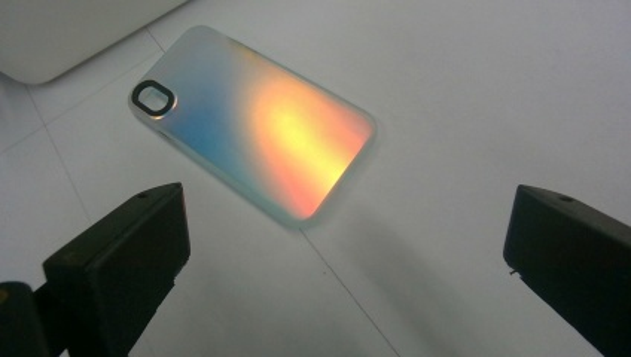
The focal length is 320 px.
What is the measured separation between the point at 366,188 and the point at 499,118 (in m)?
0.08

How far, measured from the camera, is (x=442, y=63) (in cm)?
19.2

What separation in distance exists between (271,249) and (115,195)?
10.0 centimetres

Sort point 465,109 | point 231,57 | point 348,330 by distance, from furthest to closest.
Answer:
point 231,57 → point 465,109 → point 348,330

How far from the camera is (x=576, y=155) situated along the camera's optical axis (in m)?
0.16

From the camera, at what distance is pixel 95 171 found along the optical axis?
19.4 cm

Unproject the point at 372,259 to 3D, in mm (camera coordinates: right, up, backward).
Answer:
(28, -39, -156)

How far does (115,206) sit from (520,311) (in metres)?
0.21

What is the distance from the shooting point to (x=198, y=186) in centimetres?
18.2

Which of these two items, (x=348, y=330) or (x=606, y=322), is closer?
(x=606, y=322)

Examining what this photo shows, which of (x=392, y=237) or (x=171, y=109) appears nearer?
(x=392, y=237)

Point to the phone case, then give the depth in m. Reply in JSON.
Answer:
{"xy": [249, 124], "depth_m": 0.181}

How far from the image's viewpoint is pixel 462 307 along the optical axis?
144mm

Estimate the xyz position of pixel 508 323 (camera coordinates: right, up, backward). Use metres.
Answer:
(0.084, -0.063, -0.139)

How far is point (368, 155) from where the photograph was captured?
0.18 m

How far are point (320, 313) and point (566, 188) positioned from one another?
0.13 meters

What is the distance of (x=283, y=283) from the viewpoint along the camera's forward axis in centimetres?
15.7

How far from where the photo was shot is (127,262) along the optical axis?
66mm
